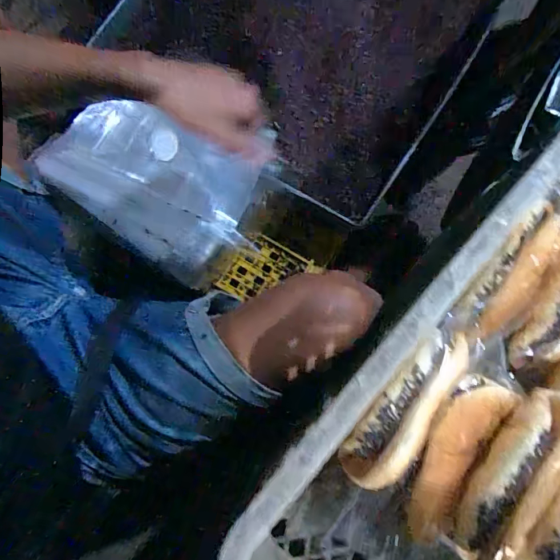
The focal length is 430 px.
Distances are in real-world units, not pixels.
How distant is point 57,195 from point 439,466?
0.511 m

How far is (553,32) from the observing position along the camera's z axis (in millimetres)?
719

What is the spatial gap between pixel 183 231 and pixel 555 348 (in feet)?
1.414

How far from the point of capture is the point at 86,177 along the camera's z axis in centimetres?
54.3

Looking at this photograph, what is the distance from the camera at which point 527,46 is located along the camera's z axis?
759 mm

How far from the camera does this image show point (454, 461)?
0.317 metres

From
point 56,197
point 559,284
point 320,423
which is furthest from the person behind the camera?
point 56,197

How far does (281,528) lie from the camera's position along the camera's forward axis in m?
0.369

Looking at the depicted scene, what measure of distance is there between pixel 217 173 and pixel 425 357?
0.373 metres

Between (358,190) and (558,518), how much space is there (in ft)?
1.347

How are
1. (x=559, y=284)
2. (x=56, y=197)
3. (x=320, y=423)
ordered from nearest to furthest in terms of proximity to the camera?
(x=320, y=423) < (x=559, y=284) < (x=56, y=197)

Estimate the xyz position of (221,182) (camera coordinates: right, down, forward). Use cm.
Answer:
(-7.8, -13.0, 57.5)

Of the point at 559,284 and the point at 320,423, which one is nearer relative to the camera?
the point at 320,423

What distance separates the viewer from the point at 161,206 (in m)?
0.568

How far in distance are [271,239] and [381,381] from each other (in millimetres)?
365

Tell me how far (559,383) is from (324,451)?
0.223m

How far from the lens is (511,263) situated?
0.346m

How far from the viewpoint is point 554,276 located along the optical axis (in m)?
0.343

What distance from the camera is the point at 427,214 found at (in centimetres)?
56.3

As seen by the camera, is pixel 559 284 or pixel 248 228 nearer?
pixel 559 284

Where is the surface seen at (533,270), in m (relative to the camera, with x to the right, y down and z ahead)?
(0.202, -0.008, 0.343)

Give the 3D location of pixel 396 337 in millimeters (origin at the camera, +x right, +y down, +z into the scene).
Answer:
(75, 37, 278)
